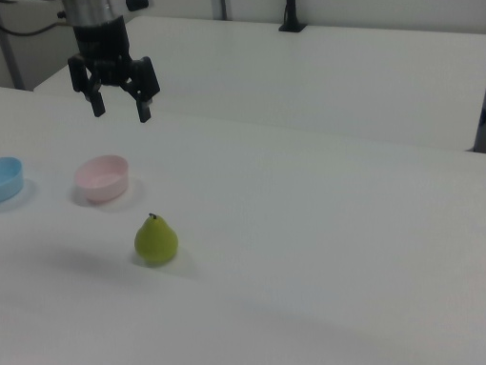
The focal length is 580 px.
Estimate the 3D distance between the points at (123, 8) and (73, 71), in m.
0.15
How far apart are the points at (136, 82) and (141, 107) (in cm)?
3.8
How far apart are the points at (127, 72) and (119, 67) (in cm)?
1.4
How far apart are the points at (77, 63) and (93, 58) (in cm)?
7.4
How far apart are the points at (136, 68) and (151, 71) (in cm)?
2.7
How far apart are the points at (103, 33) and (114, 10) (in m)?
0.04
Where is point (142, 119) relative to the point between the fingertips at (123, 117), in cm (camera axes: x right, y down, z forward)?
3.5, 0.5, -3.4
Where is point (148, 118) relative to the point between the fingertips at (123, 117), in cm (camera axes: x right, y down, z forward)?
4.4, 0.3, -3.4
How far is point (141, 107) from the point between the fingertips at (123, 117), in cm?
5.7
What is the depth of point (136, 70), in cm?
84.9
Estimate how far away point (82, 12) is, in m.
0.80
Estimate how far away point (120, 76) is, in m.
0.87
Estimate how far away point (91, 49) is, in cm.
83.8
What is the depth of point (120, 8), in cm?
81.7
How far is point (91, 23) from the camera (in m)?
0.82
